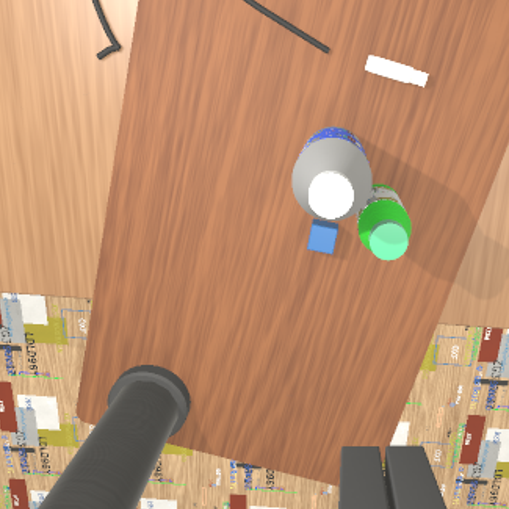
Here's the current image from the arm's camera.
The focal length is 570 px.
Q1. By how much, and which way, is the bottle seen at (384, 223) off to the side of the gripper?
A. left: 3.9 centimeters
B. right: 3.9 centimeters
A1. B

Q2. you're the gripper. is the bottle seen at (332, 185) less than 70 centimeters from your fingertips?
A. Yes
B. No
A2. A

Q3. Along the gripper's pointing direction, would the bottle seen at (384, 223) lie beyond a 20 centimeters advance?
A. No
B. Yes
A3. B

